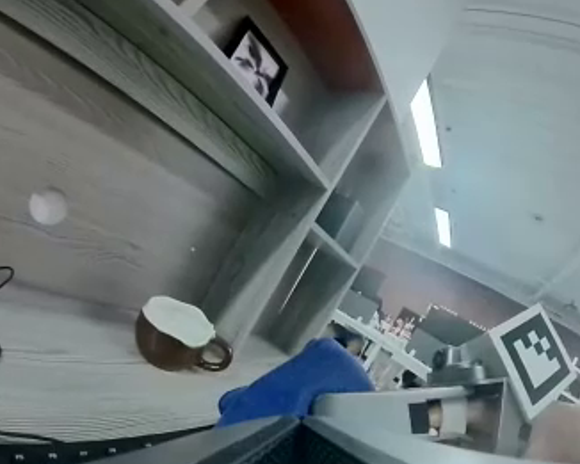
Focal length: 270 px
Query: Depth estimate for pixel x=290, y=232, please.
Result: Around 17.5 inches.
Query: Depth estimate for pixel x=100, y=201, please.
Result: Around 13.0 inches.
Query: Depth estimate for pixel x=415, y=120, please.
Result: Around 84.4 inches.
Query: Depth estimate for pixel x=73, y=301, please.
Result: Around 12.3 inches.
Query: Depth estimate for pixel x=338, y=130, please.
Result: Around 19.1 inches.
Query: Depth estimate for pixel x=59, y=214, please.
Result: Around 11.5 inches.
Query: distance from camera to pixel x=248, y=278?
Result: I'd estimate 17.9 inches.
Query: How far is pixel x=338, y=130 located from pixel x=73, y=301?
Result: Roughly 20.1 inches.
